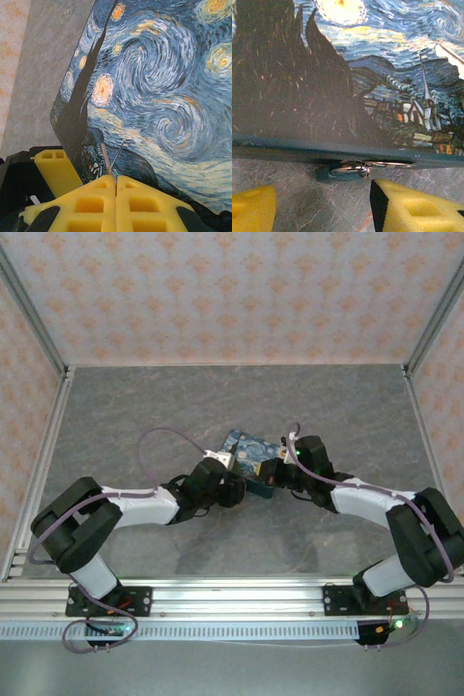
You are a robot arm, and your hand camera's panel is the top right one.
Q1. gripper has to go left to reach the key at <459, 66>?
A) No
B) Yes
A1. A

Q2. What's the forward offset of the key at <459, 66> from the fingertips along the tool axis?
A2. 1.8 cm

